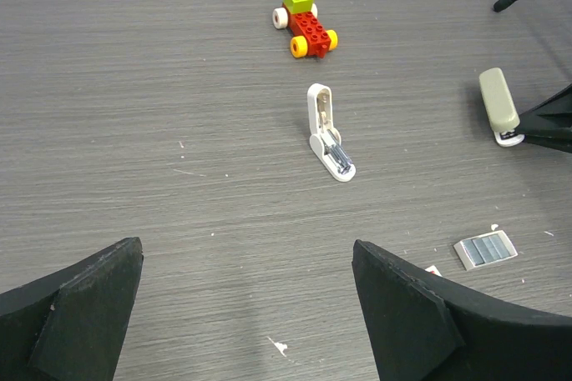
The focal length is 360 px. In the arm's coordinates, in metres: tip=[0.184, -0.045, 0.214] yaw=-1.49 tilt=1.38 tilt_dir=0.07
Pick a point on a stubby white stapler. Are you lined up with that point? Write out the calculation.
Stubby white stapler: pixel (325, 139)
Going straight down, the gripper lands at: (230, 329)
Error right in the picture ~ 0.102 m
Error up in the picture ~ 0.206 m
Picture right, in the arm's axes = (cos(yaw), sin(yaw)) = (cos(-1.49), sin(-1.49)) = (0.081, -0.997)
Picture up, in the arm's axes = (-sin(yaw), cos(yaw)) = (0.997, 0.081)
Move = error right * picture right + error up * picture up = 0.102 * (0.081, -0.997) + 0.206 * (0.997, 0.081) = (0.214, -0.085) m
Goal = tip + move = (0.184, -0.045) + (0.214, -0.085) = (0.398, -0.130) m
Distance to move = sqrt(0.214**2 + (-0.085)**2) = 0.230 m
Lined up (within 0.02 m)? 0.230 >= 0.02, so no
